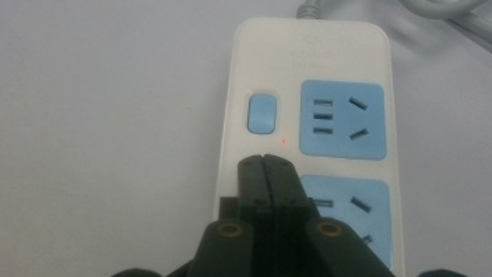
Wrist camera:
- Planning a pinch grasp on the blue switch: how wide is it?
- It's about 0.012m across.
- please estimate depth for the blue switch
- I'd say 0.127m.
